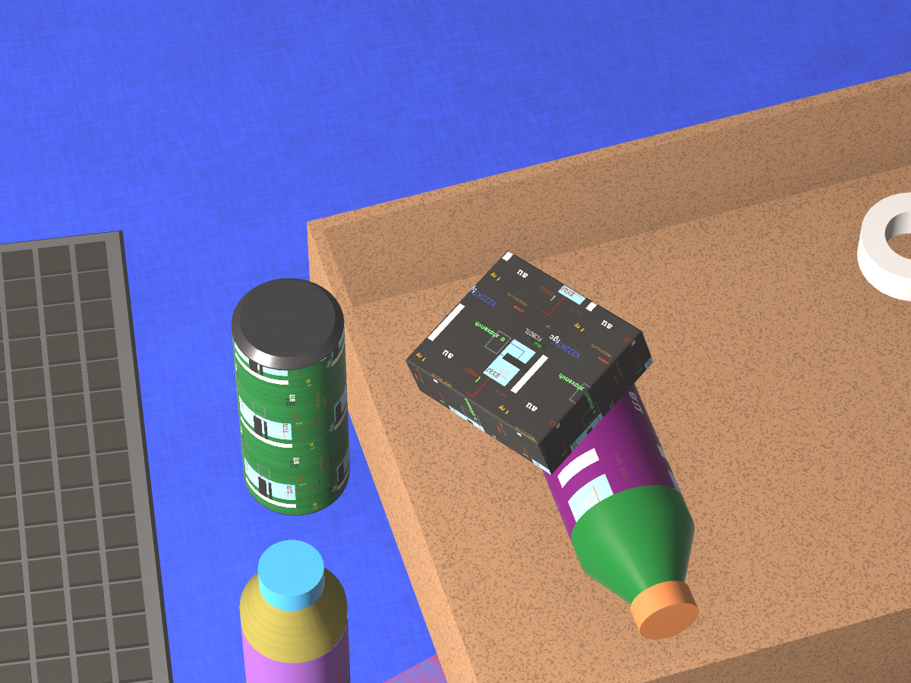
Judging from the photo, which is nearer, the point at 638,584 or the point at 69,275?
the point at 638,584

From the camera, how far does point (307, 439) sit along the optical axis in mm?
1626

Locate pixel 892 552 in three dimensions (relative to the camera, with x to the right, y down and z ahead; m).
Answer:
(0.215, 0.104, 1.667)

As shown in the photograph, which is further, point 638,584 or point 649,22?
point 649,22

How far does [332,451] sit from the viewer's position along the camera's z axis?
64.87 inches

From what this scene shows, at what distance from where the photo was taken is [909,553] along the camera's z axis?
1.666 metres

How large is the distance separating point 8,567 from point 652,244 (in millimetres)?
381

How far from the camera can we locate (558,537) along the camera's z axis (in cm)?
167.1

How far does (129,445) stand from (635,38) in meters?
0.384

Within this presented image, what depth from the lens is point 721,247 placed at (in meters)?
1.776

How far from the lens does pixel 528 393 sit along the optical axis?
1.621 m

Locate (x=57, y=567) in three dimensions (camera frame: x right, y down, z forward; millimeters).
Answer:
(-193, 110, 1646)

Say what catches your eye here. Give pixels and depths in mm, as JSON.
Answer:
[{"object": "can", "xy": [291, 395], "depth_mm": 1595}, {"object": "box", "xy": [530, 361], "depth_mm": 1631}]

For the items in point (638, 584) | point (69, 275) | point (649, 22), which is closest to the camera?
point (638, 584)

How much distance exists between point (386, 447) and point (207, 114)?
0.287 m

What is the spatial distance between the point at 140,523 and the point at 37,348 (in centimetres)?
11.8

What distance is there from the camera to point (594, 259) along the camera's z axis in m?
1.771

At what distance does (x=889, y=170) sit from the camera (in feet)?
5.926
